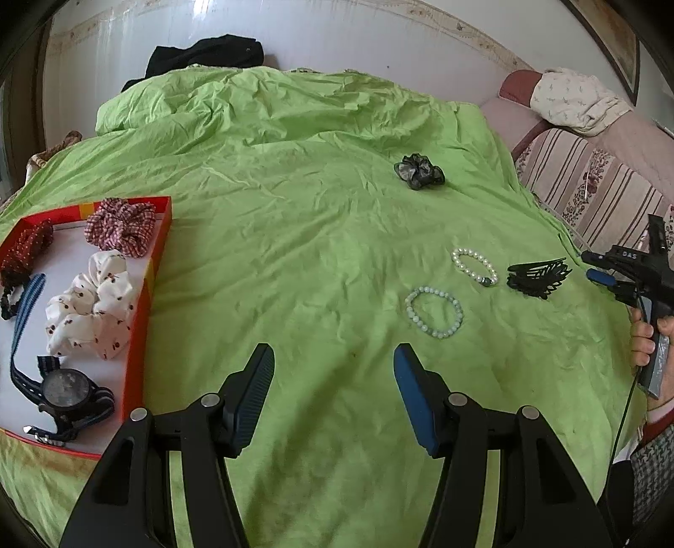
(1) camera distance: the surface at (175, 342) less than the surface at (318, 168)? (yes/no)
Solution: Yes.
(2) Guess how far the surface at (374, 436) is from the lens. I need it in inches. Reply in plain English.
Solution: Roughly 5.4 inches.
(3) How much is the distance from the surface at (356, 370) to the surface at (374, 436) (inches)? Reply in plain English.
Solution: I get 1.9 inches.
(4) Could you estimate how far the surface at (431, 460) is from the camera (inches)? Reply in plain English.
Solution: It's about 5.0 inches away.
